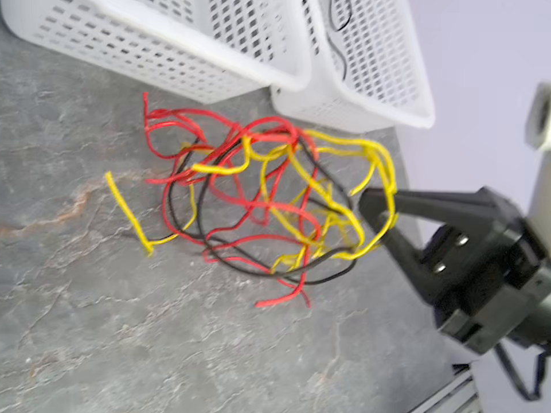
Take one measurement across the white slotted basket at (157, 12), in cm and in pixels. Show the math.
True span ≈ 24.5 cm
Edges: (2, 12), (301, 12)
Span in pixels = 301 - 2 = 299 px
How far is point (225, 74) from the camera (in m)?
0.321
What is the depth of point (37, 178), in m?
0.279
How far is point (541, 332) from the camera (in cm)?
23.1
